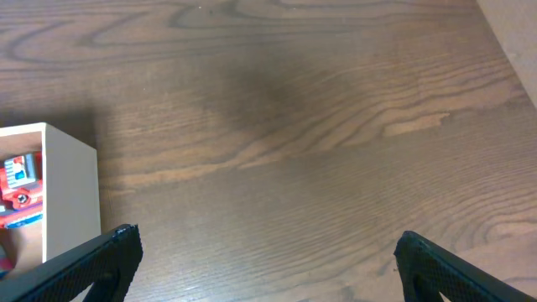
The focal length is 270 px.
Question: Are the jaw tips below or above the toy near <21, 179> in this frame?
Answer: below

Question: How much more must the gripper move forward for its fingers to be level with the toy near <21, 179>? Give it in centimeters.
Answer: 15.8 centimeters

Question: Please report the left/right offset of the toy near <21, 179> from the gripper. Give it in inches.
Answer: 9.7 inches left

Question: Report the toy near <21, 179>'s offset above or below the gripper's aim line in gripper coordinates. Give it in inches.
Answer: 2.7 inches down

